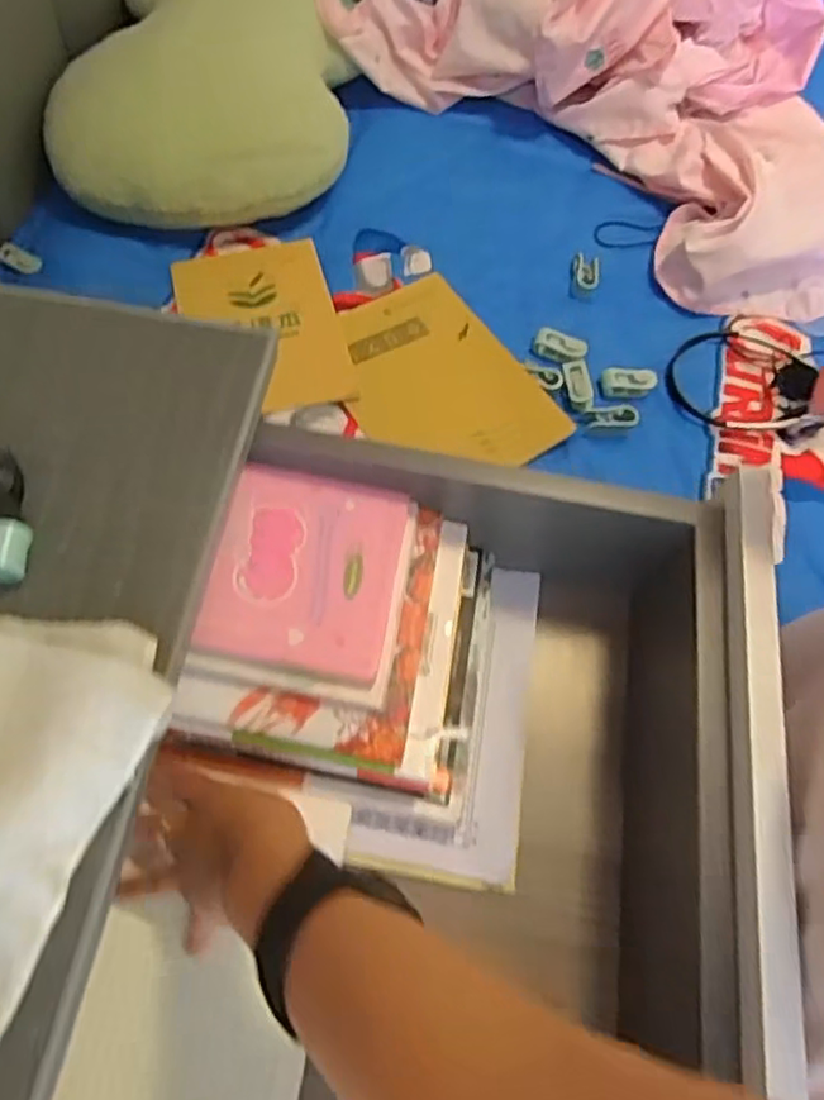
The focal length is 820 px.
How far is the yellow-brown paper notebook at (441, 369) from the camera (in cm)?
86.8
